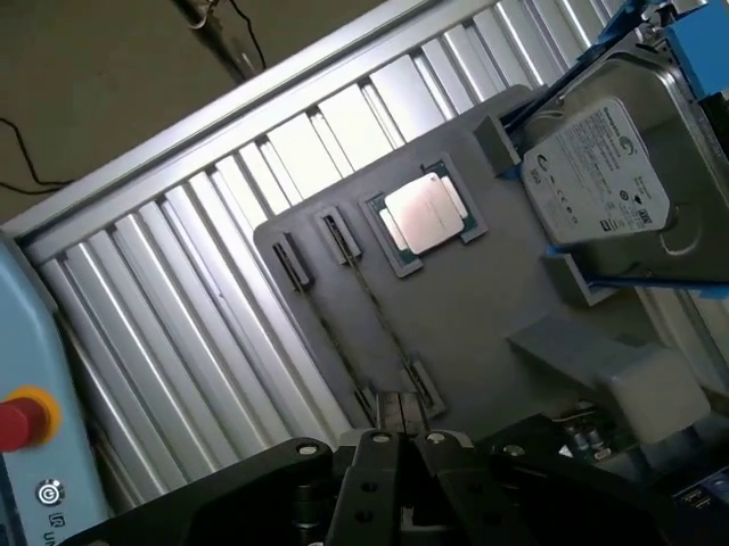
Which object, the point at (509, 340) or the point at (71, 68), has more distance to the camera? point at (71, 68)
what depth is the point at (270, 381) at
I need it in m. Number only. 0.311
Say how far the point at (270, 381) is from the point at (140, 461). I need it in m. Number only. 0.108
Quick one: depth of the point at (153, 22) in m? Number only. 1.187
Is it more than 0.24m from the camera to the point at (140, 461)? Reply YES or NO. YES.
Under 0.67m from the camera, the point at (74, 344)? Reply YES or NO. YES.
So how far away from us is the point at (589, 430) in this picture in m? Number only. 0.236
